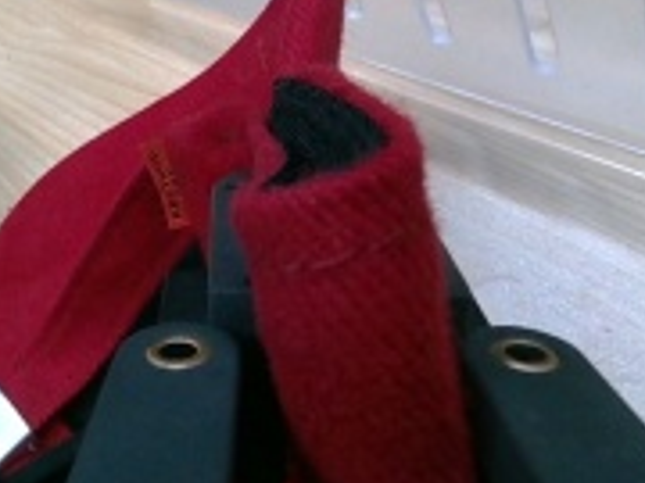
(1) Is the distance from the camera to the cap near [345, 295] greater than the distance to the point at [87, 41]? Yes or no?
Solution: no
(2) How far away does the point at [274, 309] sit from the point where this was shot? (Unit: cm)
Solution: 7.4cm
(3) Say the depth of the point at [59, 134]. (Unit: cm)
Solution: 34.6cm
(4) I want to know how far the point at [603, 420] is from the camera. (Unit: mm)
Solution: 70mm
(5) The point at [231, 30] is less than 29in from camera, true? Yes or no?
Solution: yes
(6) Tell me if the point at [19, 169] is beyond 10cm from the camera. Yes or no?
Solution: yes
